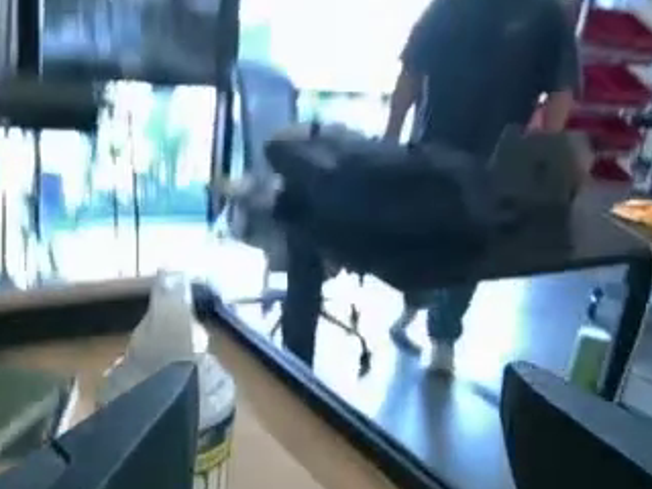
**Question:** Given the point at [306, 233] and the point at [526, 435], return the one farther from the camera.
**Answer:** point at [306, 233]

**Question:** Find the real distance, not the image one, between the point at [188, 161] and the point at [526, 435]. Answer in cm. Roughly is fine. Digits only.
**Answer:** 335

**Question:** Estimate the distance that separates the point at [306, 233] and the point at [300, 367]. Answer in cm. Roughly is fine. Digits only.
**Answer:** 70

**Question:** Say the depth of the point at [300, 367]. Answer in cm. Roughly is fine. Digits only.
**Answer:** 66

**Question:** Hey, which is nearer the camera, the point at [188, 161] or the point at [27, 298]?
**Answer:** point at [27, 298]

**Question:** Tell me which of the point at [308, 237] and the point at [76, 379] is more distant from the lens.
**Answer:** point at [308, 237]

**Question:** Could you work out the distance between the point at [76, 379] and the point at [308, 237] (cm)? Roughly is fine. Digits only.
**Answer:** 78

